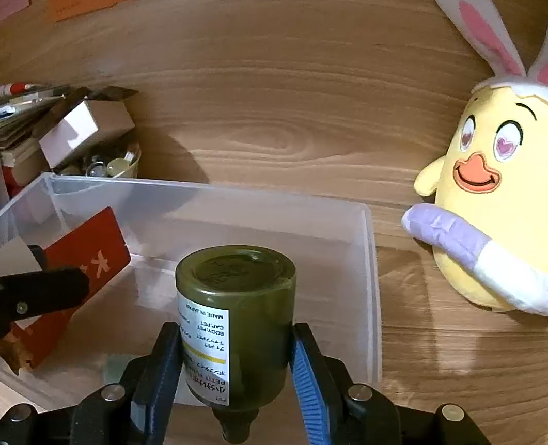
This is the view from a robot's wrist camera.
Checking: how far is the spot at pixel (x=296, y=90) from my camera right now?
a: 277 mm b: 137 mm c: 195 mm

a: 277 mm

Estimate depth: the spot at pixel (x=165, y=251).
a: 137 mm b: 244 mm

b: 244 mm

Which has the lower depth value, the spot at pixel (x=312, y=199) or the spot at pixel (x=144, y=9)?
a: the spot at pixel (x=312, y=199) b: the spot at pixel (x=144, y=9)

a: the spot at pixel (x=312, y=199)

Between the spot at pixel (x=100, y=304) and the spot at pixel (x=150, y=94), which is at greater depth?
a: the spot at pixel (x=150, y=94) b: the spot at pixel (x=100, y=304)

a: the spot at pixel (x=150, y=94)

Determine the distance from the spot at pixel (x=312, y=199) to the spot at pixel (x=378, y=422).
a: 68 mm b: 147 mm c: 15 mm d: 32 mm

b: 147 mm

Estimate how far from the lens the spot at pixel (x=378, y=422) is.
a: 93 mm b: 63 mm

b: 63 mm

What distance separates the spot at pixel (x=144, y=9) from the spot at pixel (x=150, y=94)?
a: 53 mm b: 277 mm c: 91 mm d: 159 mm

c: 91 mm

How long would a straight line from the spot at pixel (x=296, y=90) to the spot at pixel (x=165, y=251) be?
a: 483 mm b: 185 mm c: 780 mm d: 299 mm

b: 185 mm

